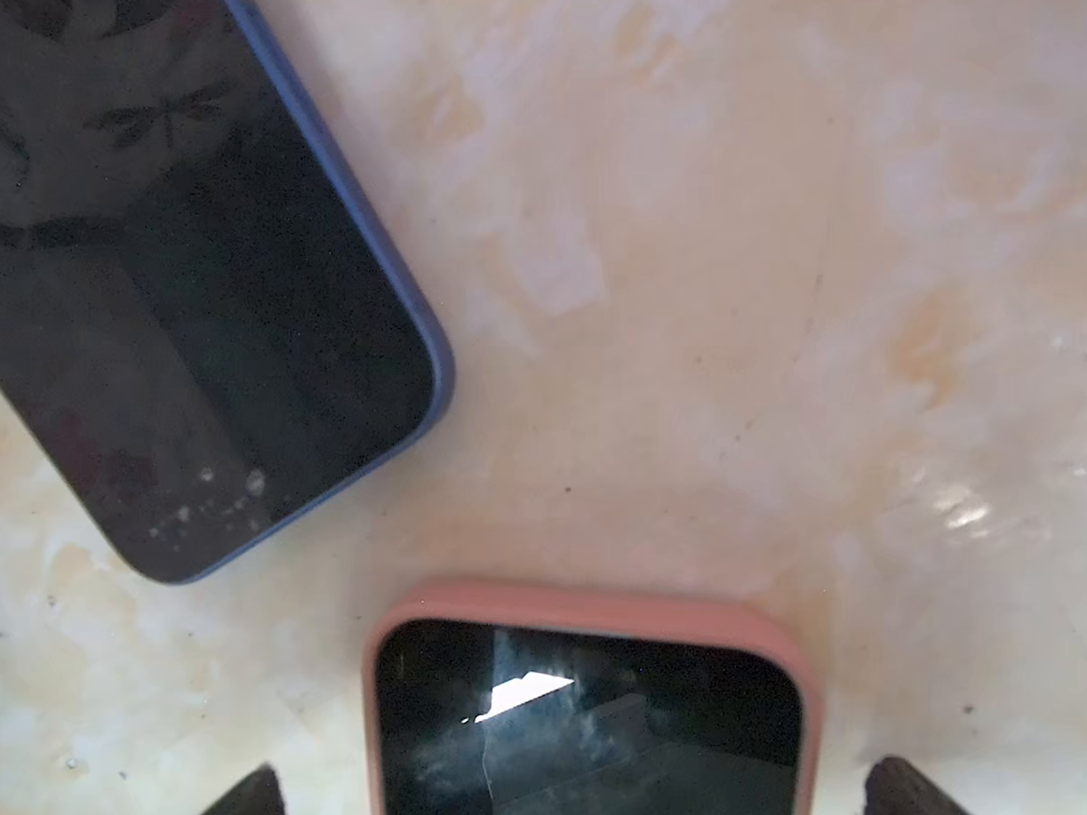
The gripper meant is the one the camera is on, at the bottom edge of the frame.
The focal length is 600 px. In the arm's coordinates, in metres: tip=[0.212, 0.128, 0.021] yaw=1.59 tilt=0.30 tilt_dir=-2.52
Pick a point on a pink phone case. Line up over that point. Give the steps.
Pink phone case: at (575, 600)
Where the gripper would land: (587, 777)
Error right in the picture ≈ -0.002 m
Error up in the picture ≈ 0.028 m
Picture right, in the arm's axes = (cos(yaw), sin(yaw)) = (cos(1.59), sin(1.59)) = (-0.019, 1.000)
Picture up, in the arm's axes = (-sin(yaw), cos(yaw)) = (-1.000, -0.019)
Move = error right × picture right + error up × picture up = -0.002 × (-0.019, 1.000) + 0.028 × (-1.000, -0.019) = (-0.028, -0.003) m
New position = tip + move = (0.212, 0.128) + (-0.028, -0.003) = (0.184, 0.125) m
Length of the move = √((-0.028)² + (-0.003)²) = 0.028 m
Lined up to begin with (within 0.02 m)? 0.028 ≥ 0.02, so no
